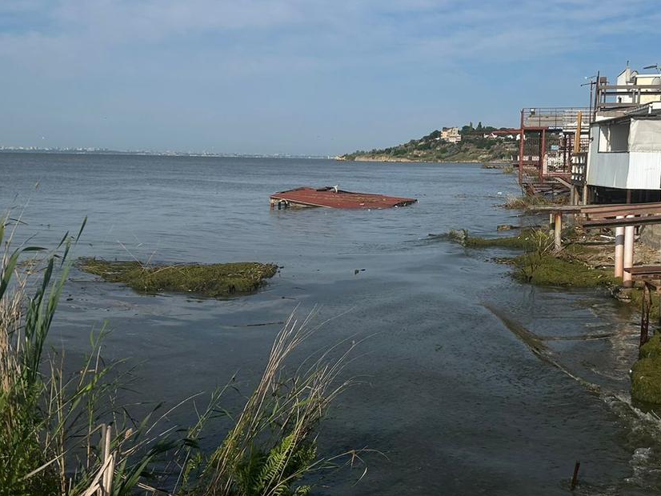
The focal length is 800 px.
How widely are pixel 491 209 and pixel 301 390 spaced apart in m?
47.4

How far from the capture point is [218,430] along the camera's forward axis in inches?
389

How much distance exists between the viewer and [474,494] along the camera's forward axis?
8.36m

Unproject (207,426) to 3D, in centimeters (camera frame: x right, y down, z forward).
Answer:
(-154, 224, 1009)

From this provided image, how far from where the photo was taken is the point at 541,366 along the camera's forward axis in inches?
523

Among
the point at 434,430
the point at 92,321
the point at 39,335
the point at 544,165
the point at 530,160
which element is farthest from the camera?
the point at 530,160

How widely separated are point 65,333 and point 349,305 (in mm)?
6537

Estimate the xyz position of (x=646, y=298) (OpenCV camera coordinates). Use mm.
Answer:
(4912, 779, 12348)

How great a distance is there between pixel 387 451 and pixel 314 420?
2296 mm

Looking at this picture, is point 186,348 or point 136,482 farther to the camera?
point 186,348

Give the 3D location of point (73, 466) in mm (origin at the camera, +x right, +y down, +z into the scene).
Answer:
(-2523, 2151, 7934)

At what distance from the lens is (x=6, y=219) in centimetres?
469

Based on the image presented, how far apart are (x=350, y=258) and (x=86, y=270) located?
8.99 metres

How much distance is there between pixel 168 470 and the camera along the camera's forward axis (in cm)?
836

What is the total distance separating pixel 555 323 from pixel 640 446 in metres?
7.24

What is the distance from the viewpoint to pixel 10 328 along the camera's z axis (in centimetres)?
559

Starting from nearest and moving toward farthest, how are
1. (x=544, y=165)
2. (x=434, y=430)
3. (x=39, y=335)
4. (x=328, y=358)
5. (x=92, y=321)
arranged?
1. (x=39, y=335)
2. (x=434, y=430)
3. (x=328, y=358)
4. (x=92, y=321)
5. (x=544, y=165)

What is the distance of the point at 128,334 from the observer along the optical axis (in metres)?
15.5

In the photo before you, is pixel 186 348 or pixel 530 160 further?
pixel 530 160

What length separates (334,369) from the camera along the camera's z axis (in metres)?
11.4

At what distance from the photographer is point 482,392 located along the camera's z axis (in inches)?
474

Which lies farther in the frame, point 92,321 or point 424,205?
point 424,205

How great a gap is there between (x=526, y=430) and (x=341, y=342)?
5.31 m
